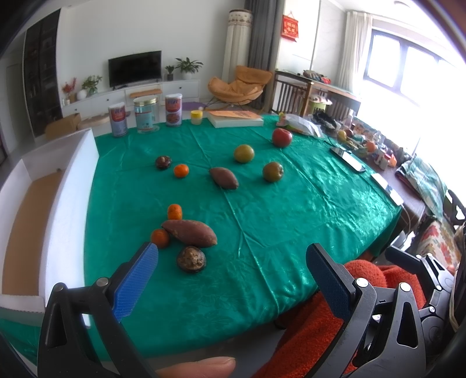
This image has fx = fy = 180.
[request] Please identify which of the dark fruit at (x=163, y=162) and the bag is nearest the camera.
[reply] the dark fruit
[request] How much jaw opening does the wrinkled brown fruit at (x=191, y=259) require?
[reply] about 4.0 centimetres
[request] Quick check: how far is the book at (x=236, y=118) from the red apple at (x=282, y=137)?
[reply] about 22.2 centimetres
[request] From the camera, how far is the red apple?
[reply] about 54.7 centimetres
